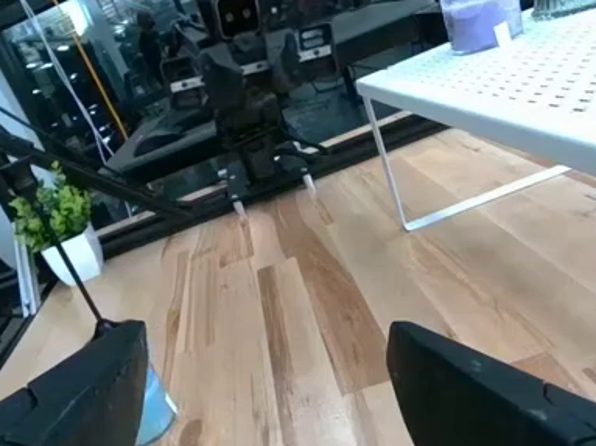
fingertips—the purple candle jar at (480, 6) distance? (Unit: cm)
35.6cm
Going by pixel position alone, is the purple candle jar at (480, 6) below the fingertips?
no
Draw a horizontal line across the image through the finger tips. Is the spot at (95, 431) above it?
no
